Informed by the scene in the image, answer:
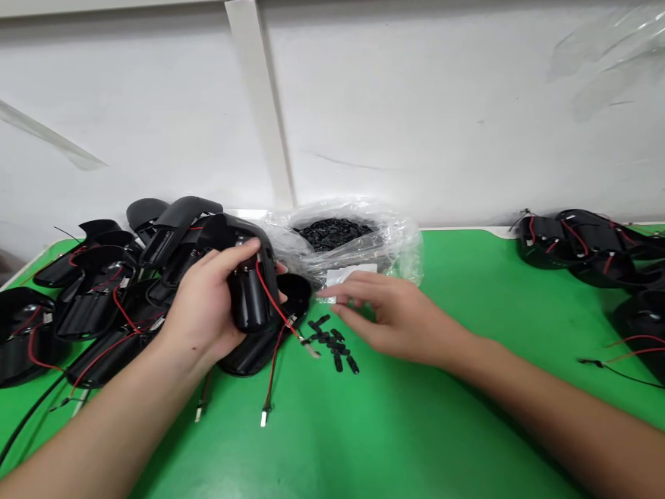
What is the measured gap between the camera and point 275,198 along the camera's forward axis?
0.350 meters

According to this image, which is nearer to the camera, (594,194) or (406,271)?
(406,271)

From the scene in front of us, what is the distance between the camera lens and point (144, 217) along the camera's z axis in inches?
11.80

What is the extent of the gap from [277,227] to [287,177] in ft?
0.304

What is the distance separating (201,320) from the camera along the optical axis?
16.9 centimetres

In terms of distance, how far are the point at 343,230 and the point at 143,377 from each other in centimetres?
31.0

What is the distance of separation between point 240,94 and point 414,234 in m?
0.294

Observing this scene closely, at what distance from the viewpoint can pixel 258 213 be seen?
357 millimetres

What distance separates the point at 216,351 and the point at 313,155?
305 millimetres

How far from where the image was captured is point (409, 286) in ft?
0.755

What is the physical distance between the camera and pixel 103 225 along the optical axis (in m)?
0.337

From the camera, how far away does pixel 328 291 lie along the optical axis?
9.89 inches

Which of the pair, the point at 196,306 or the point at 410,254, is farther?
the point at 410,254

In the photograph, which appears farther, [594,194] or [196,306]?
[594,194]

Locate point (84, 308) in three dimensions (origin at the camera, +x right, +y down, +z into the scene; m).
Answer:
(-0.280, 0.088, 0.255)

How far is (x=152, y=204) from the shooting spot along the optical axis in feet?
1.019

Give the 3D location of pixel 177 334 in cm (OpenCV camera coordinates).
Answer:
(-10.9, 7.9, 16.5)

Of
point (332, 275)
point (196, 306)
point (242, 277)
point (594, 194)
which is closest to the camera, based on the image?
point (196, 306)

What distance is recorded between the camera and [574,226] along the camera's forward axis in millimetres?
387

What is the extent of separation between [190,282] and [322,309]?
17.0 cm

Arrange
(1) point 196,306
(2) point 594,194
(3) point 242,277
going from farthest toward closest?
1. (2) point 594,194
2. (3) point 242,277
3. (1) point 196,306

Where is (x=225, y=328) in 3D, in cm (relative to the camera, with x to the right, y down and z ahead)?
(-8.5, 8.3, 18.8)

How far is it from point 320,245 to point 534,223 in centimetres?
33.4
